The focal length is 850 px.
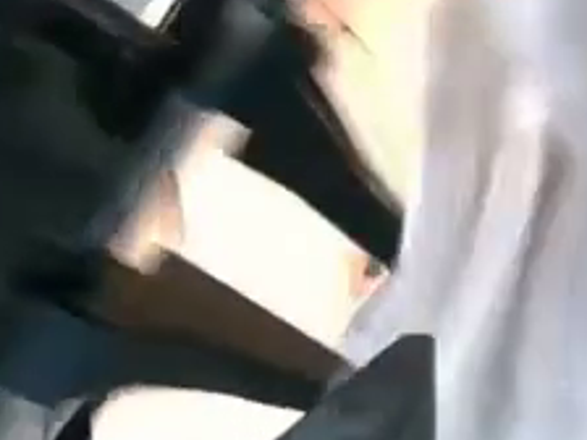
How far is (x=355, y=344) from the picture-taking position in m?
0.28

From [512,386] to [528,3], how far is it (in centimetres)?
12.0

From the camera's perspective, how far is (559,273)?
215 mm

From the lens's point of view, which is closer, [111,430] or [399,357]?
[399,357]

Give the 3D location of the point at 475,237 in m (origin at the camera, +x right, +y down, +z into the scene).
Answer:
(0.054, 0.005, 0.246)

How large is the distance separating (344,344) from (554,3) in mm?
129

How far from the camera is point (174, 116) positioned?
17.2cm

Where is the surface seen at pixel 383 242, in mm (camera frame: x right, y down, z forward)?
(21, 5, 196)

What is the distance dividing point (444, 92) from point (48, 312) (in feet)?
0.52

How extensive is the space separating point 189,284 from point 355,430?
0.14m

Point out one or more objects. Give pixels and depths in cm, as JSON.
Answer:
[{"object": "raised cloth", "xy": [551, 145], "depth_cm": 23.1}]

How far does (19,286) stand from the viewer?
172 millimetres

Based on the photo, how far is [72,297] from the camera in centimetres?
18.2

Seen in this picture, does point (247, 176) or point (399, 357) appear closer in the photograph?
point (399, 357)

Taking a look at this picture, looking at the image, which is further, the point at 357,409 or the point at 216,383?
the point at 216,383

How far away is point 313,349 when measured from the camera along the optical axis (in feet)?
0.70

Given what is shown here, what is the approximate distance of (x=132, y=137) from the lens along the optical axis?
167 mm

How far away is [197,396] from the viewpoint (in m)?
0.36
